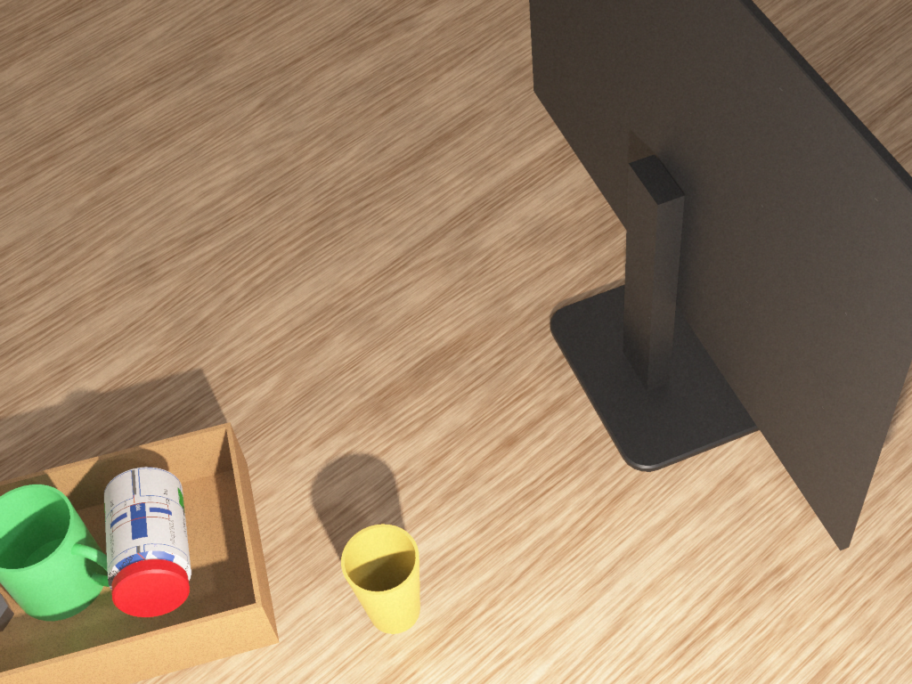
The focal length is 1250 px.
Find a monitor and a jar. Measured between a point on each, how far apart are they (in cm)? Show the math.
Monitor: at (732, 243), depth ≈ 99.2 cm
Jar: at (146, 541), depth ≈ 107.9 cm
Gap across the image ≈ 54.6 cm
Depth gap = 107.9 - 99.2 = 8.7 cm
Total distance = √(gap across the image² + depth gap²) = √(54.6² + 8.7²) = 55.3 cm
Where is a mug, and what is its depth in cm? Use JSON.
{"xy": [34, 540], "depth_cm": 120.1}
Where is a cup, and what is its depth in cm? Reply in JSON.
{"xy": [383, 570], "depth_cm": 113.4}
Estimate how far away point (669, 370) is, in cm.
124.3
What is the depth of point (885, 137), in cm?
145.8
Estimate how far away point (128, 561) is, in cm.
107.0
